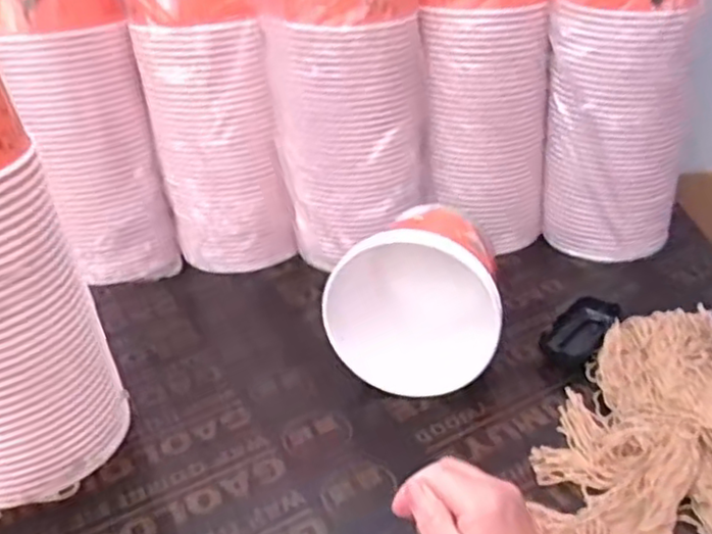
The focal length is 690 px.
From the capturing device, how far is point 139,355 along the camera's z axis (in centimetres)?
78.8

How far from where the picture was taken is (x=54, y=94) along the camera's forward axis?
2.690 ft

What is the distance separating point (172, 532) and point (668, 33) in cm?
67.6

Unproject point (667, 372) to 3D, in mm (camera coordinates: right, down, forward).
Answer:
(274, 92, 581)

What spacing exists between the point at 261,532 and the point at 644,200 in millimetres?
562

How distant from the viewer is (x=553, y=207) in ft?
2.89

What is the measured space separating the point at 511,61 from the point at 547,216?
211 mm

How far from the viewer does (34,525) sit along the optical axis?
584mm

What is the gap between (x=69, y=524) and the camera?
0.58m

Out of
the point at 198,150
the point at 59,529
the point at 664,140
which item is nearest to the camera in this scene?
the point at 59,529

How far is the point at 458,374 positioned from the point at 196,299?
393 mm

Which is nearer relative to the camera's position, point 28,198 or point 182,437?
point 28,198

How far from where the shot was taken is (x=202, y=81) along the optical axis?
0.81 metres

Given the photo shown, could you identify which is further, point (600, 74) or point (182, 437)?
point (600, 74)

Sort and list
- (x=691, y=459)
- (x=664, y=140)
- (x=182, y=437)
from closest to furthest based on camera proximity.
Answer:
(x=691, y=459)
(x=182, y=437)
(x=664, y=140)

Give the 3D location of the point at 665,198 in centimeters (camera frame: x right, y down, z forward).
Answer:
(36.2, -7.9, 78.3)

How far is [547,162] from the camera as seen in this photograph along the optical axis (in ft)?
2.85

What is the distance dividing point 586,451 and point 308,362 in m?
0.30

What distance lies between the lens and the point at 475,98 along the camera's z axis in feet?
2.66

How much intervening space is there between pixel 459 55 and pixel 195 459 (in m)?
0.51

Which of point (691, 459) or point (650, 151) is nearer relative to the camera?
point (691, 459)

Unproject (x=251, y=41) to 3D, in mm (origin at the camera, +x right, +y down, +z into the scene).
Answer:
(-113, -250, 803)

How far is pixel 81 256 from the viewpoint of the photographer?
912 millimetres
